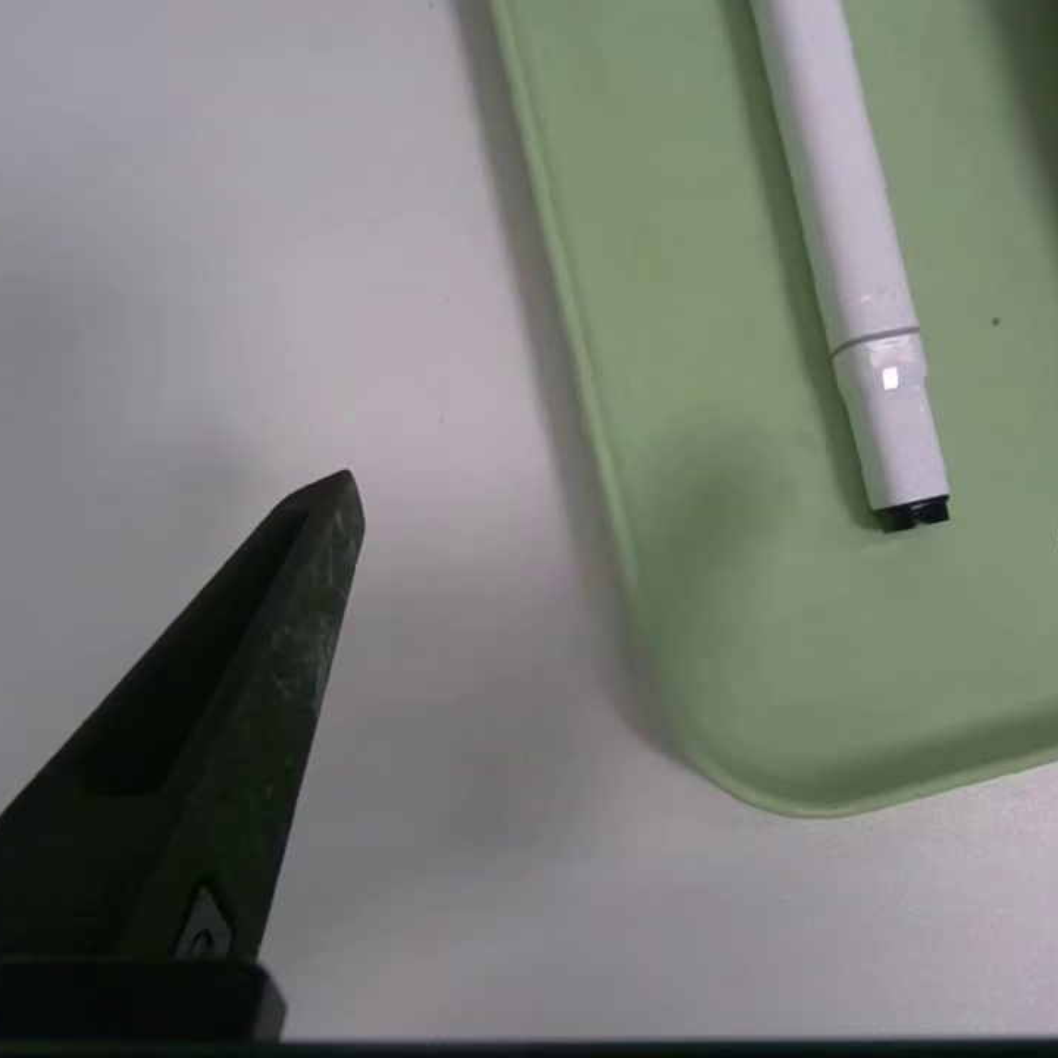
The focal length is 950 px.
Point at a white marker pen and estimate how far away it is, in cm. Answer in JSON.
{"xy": [842, 250], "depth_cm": 17.6}
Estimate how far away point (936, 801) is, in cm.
18.9
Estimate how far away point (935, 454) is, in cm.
17.6
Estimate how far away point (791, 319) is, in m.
0.189
